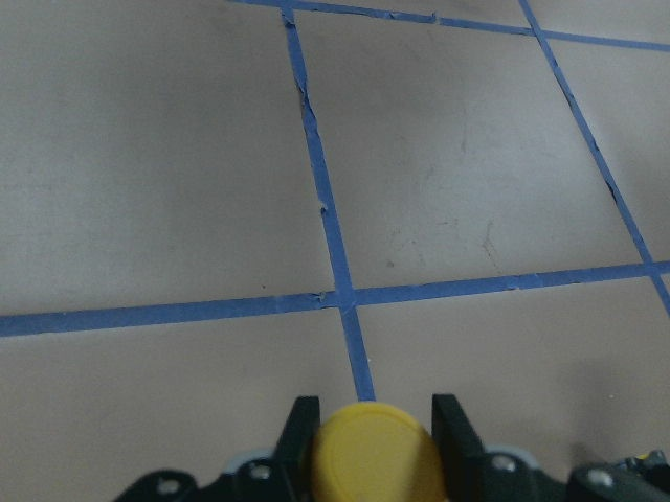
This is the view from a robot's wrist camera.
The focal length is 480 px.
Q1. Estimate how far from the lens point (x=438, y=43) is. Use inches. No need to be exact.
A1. 16 in from the camera.

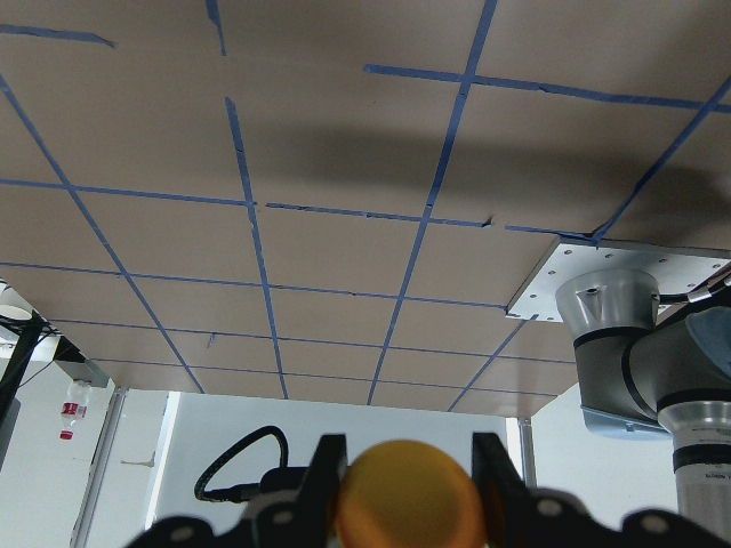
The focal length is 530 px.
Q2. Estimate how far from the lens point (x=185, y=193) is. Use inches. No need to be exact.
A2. 27 in from the camera.

